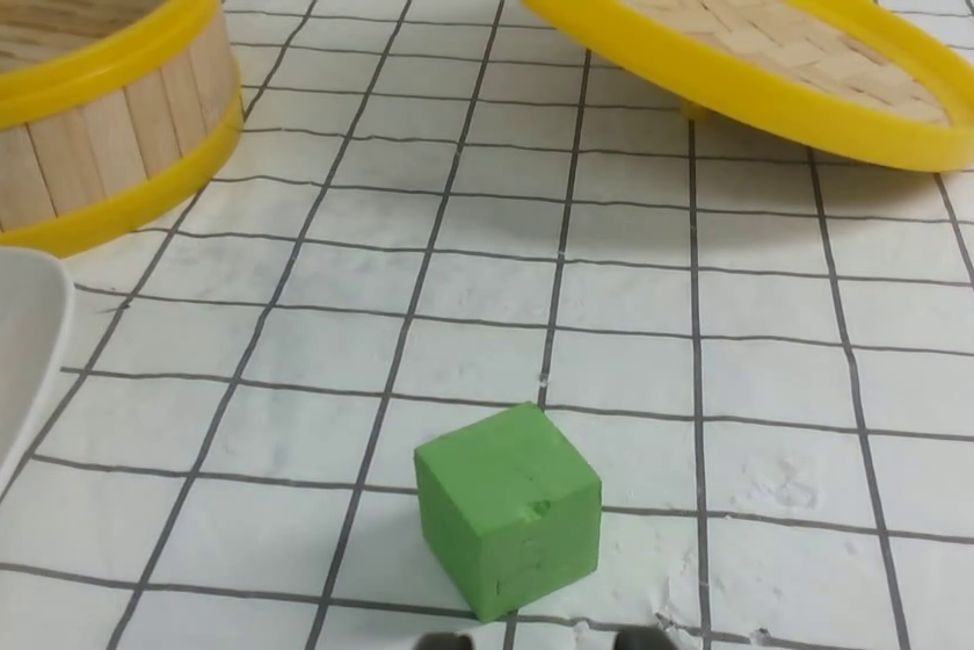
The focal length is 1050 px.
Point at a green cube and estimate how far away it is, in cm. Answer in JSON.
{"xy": [508, 511], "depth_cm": 25.0}
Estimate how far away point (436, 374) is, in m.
0.344
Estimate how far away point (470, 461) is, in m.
0.263
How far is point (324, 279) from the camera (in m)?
0.383
